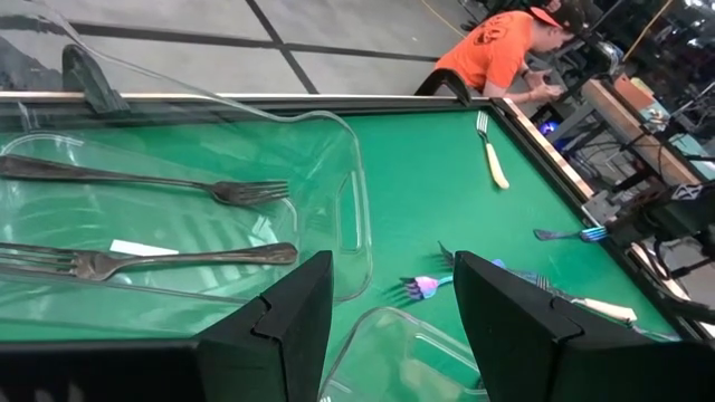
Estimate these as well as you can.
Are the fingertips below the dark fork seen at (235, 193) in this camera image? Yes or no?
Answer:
Yes.
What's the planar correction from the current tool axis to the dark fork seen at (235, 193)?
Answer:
Left: 12.6 cm and down: 4.8 cm.
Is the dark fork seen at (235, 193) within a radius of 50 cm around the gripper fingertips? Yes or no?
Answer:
Yes.
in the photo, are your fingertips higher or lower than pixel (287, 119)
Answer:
Lower.
